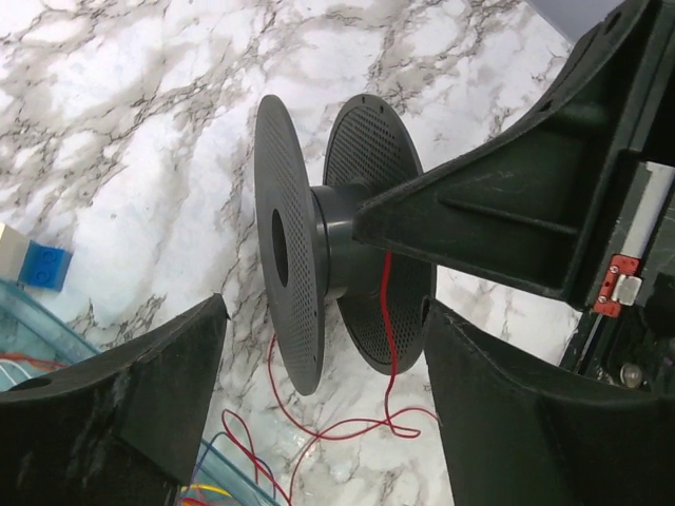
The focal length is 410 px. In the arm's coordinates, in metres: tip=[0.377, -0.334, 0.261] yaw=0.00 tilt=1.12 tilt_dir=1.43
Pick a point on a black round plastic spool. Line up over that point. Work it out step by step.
Black round plastic spool: at (312, 258)
Spot straight below the gripper: (262, 336)
Offset right in the image ≈ 0.005 m
Offset up in the image ≈ 0.029 m
Image right, in the arm's axes = (cos(yaw), sin(yaw)) = (cos(0.00), sin(0.00)) = (1.000, 0.000)
Image up, in the arm's axes = (-sin(yaw), cos(yaw)) = (0.000, 1.000)
Move = offset right × image right + offset up × image up = 0.005 × (1.000, 0.000) + 0.029 × (0.000, 1.000) = (0.005, 0.029) m
Target = tip + move = (0.377, -0.334) + (0.005, 0.029) = (0.382, -0.305) m
Length of the move = √(0.005² + 0.029²) = 0.029 m
Lined up before the move (within 0.02 m)? 0.029 ≥ 0.02, so no
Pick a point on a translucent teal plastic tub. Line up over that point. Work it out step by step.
Translucent teal plastic tub: at (32, 331)
Spot straight below the gripper: (262, 336)
Offset right in the image ≈ -0.178 m
Offset up in the image ≈ 0.002 m
Image right, in the arm's axes = (cos(yaw), sin(yaw)) = (cos(0.00), sin(0.00)) = (1.000, 0.000)
Image up, in the arm's axes = (-sin(yaw), cos(yaw)) = (0.000, 1.000)
Move = offset right × image right + offset up × image up = -0.178 × (1.000, 0.000) + 0.002 × (0.000, 1.000) = (-0.178, 0.002) m
Target = tip + move = (0.377, -0.334) + (-0.178, 0.002) = (0.199, -0.332) m
Length of the move = √((-0.178)² + 0.002²) = 0.178 m
Lined up before the move (within 0.02 m)? 0.178 ≥ 0.02, so no
